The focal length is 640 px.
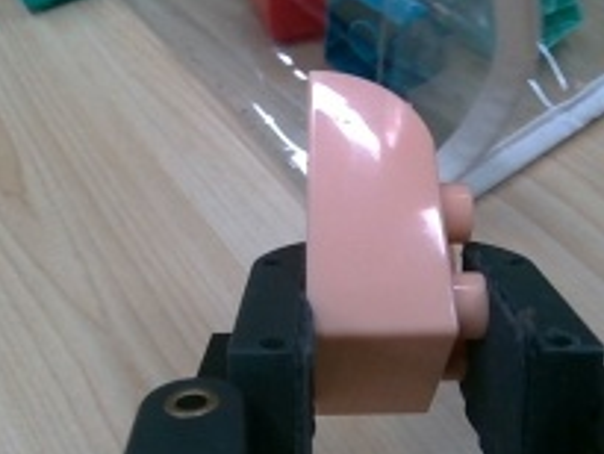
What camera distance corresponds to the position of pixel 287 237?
0.182 metres

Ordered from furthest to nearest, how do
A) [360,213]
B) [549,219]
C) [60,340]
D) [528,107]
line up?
[528,107], [549,219], [60,340], [360,213]

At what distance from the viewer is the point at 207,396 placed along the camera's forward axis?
6.9 centimetres

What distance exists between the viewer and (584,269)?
0.176m

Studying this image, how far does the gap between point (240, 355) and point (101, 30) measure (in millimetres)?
198

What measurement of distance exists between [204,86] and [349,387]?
153 millimetres

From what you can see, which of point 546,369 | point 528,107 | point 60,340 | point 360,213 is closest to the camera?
point 546,369

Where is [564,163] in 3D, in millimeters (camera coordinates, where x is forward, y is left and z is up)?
(200, -83, 20)

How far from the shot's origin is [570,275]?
17.4 cm

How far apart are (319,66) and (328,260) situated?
0.495 feet

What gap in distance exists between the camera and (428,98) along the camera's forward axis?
0.215 metres

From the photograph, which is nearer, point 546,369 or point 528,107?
point 546,369

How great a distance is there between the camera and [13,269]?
0.571ft

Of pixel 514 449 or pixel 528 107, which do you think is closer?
pixel 514 449

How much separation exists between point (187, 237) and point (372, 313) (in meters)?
0.107

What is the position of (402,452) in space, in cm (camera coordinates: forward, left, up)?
(14.4, -2.3, -5.2)

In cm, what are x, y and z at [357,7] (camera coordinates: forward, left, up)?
(20.0, -1.8, 6.8)

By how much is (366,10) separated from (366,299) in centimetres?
13.7

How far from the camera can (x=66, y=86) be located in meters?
0.218

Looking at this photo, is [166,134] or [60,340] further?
[166,134]

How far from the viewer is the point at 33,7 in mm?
244

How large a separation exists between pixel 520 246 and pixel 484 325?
0.336 ft

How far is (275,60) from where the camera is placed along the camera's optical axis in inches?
8.95
